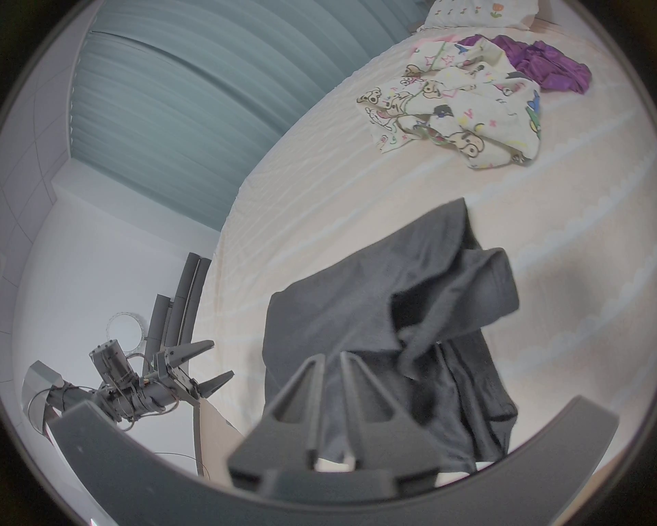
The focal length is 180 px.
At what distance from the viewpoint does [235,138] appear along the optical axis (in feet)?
4.064

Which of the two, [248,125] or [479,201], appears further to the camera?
[248,125]

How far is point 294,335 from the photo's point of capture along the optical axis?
0.765 feet

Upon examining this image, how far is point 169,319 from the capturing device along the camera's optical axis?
1603 millimetres

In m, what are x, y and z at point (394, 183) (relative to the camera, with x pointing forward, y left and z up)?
(0.229, -0.093, 0.112)

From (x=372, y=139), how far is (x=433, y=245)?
281mm

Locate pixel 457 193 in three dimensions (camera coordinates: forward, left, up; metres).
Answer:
(0.161, -0.143, 0.077)

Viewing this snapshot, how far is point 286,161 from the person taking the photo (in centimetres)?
64.0

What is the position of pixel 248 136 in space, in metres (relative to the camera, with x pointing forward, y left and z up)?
(1.238, 0.676, 1.086)

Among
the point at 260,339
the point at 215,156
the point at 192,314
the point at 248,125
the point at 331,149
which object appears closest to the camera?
the point at 260,339

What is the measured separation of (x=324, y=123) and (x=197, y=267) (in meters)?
2.270

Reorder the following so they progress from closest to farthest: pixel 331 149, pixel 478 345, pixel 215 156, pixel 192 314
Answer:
pixel 478 345 → pixel 331 149 → pixel 215 156 → pixel 192 314

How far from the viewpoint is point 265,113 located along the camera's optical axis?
1084mm

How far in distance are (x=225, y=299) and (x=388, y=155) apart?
0.602 meters

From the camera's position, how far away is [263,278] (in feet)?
1.288

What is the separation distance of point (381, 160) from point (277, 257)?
280 mm

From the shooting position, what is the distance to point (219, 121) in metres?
1.075

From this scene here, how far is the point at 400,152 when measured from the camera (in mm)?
239

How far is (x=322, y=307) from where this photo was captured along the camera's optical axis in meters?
0.219

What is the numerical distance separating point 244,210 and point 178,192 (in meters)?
1.663

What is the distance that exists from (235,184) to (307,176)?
166.8 cm

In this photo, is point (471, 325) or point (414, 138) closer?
point (471, 325)

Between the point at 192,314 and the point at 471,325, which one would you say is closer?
the point at 471,325
